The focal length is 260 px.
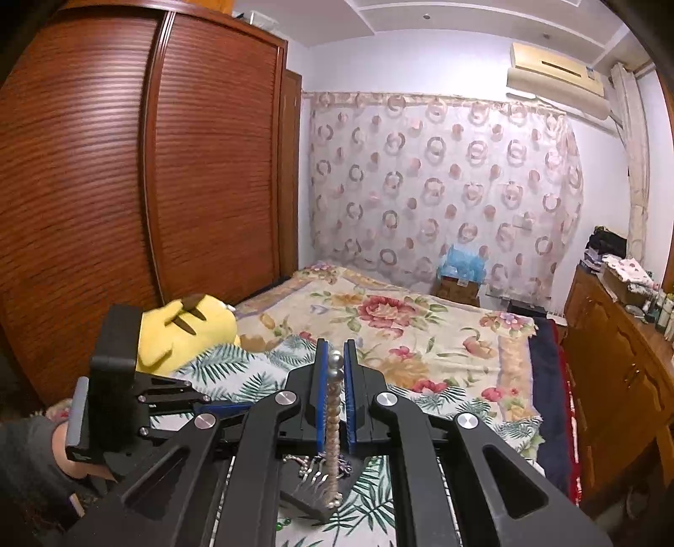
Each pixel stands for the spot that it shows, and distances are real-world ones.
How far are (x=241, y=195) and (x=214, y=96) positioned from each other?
1.612 feet

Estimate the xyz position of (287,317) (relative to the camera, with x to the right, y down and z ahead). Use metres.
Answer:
(-0.207, 0.144, 1.099)

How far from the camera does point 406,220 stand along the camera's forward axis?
197.0cm

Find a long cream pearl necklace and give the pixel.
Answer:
(334, 416)

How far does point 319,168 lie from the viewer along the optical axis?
2142mm

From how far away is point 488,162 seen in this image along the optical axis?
150.7 centimetres

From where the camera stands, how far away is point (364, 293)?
138.1cm

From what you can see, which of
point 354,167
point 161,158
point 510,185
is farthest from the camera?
point 354,167

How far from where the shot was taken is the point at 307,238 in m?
2.460

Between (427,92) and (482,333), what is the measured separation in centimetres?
176.7

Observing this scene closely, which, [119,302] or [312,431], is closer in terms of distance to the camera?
[312,431]

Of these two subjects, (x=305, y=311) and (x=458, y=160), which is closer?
(x=305, y=311)

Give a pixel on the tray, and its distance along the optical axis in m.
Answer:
(311, 492), 0.242 m

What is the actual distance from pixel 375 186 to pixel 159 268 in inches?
66.89

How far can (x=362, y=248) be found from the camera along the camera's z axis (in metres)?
2.241

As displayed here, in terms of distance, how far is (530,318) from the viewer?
43.32 inches

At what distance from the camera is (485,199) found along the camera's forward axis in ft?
5.331

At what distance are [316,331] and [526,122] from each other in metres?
2.015

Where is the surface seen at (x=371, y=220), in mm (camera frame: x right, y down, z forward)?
(299, -530, 2104)
